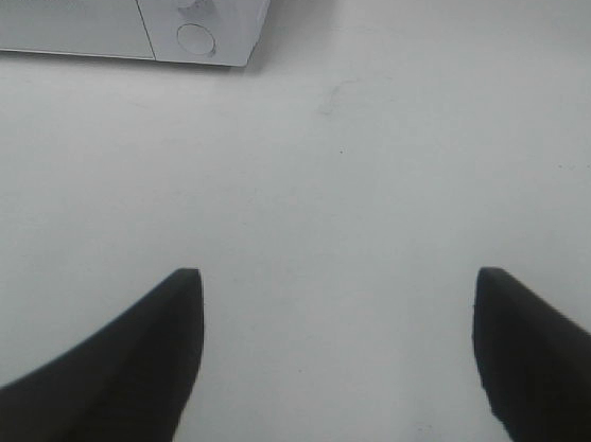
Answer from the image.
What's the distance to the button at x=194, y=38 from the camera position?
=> approximately 50.2 cm
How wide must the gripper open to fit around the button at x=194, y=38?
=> approximately 3.5 cm
